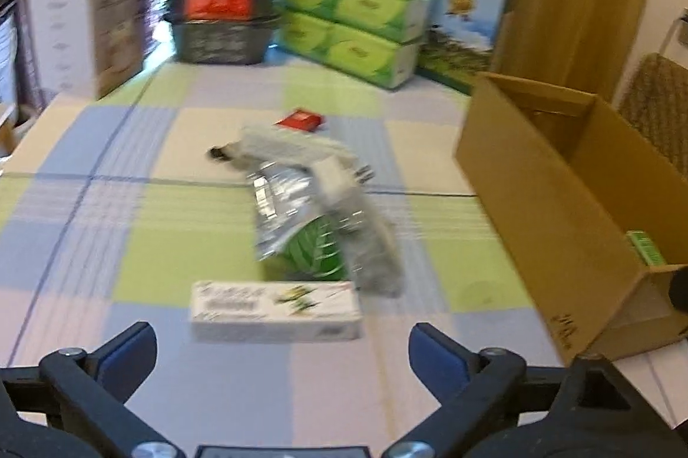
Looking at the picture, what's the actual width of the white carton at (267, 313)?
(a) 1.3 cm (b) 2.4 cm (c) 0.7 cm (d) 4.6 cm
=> (d)
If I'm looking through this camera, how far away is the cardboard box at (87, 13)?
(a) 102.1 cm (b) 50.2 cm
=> (b)
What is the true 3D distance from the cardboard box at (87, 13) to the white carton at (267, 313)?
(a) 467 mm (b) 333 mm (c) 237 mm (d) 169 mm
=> (a)
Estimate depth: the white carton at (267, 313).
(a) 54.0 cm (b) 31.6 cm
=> (b)
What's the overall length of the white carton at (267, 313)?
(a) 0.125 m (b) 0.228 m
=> (a)
